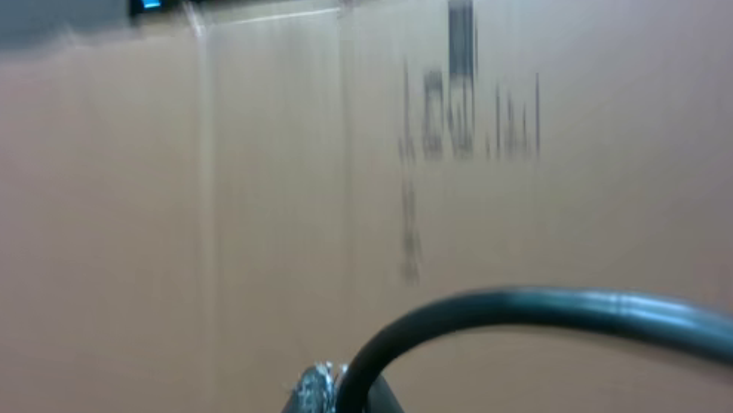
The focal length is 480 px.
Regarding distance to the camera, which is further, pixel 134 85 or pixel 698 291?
pixel 134 85

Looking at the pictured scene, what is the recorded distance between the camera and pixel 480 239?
1.284 feet

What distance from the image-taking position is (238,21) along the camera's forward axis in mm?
449

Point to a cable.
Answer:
[555,308]

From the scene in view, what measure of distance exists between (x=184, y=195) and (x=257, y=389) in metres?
0.194

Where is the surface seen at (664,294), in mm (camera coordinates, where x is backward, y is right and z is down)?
(-359, 221, 66)

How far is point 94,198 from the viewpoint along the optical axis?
0.481 metres

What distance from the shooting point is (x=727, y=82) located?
359 millimetres

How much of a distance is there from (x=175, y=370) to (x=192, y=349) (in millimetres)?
28

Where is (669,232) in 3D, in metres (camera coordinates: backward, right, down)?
(-0.361, 0.226, 0.020)

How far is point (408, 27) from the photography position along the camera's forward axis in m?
0.412

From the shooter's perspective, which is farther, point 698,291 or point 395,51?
point 395,51

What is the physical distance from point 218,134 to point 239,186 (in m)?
0.054

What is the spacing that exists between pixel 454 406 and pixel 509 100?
9.84 inches

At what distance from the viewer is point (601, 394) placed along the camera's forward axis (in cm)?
35.8

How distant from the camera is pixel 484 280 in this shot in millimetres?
389

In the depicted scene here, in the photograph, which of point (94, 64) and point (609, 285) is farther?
point (94, 64)

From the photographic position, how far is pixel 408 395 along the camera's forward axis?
0.393 metres
